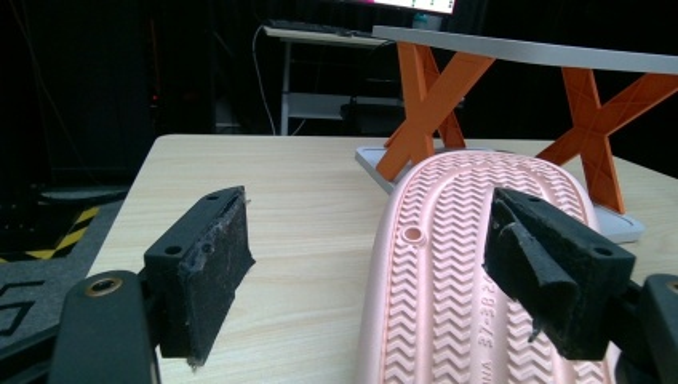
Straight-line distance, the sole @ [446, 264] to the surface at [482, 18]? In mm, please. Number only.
2321
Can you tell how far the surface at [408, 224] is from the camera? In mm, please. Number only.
178
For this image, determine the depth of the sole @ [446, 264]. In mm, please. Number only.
157
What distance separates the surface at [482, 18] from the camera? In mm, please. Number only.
2055
